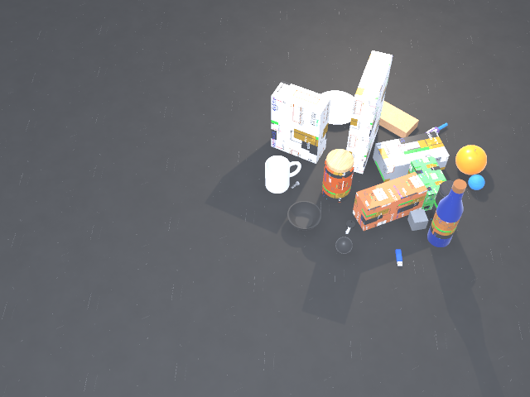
| farther target (the bowl located at (304, 215), the spot at pixel (286, 74)) | the spot at pixel (286, 74) |
| the box located at (388, 201) range from camera | 1.63 meters |
| the spot at pixel (382, 111) to the spot at pixel (162, 259) depth separation | 0.25 meters |
| the bottle located at (447, 216) camera range | 1.55 meters |
| the spot at pixel (343, 164)/the spot at pixel (229, 131) closer to camera | the spot at pixel (343, 164) |
| estimated depth of the spot at pixel (228, 63) | 2.06 meters |
